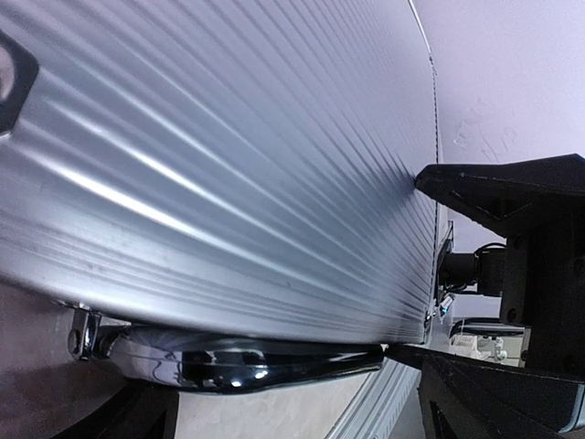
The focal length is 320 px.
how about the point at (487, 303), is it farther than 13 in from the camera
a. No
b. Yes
b

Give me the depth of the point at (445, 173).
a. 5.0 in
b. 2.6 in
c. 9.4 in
a

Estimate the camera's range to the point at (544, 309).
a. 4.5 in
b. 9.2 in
a

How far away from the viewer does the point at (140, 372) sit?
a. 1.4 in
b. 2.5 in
b

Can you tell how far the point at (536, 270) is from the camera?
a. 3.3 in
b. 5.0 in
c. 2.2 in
b

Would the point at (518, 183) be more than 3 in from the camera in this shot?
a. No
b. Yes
b

